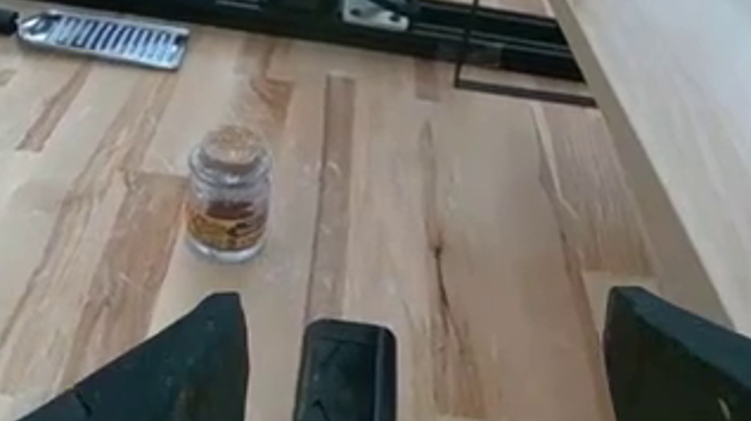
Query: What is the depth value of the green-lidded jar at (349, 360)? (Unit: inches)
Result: 10 in
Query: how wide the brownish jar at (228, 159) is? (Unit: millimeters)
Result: 38 mm
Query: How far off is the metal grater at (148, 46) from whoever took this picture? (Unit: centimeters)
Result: 55 cm
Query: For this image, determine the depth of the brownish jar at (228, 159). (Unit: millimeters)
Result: 367 mm
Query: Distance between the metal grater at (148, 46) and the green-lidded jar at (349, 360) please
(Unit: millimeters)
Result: 371 mm
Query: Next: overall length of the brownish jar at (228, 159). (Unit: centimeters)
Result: 7 cm
